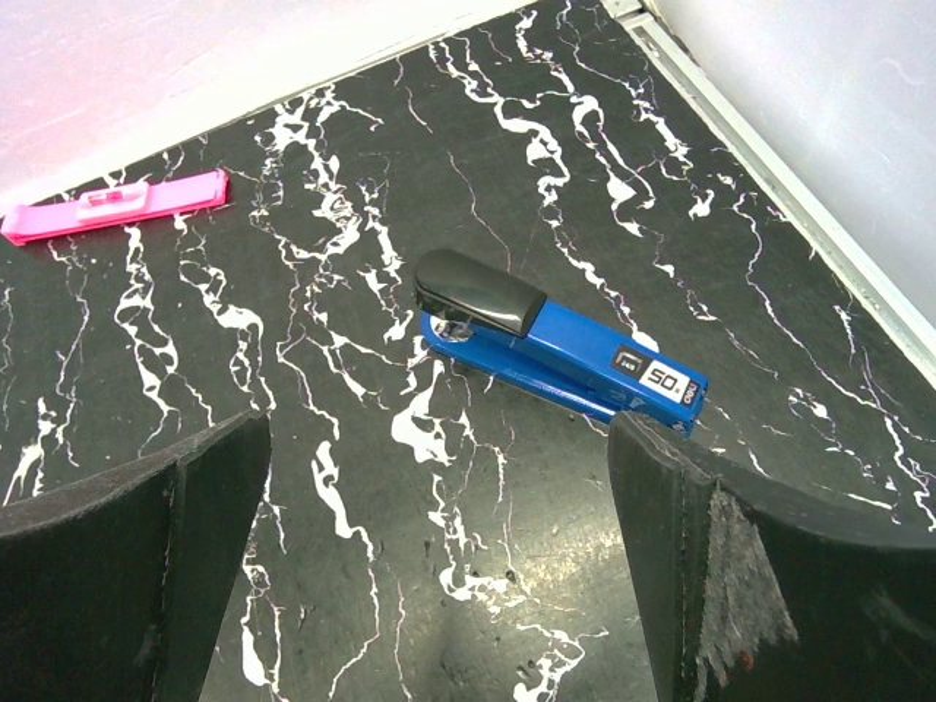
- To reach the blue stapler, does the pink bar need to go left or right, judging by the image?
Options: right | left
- right
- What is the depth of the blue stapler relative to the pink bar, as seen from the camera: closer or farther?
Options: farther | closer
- closer
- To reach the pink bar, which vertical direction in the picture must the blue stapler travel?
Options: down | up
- up
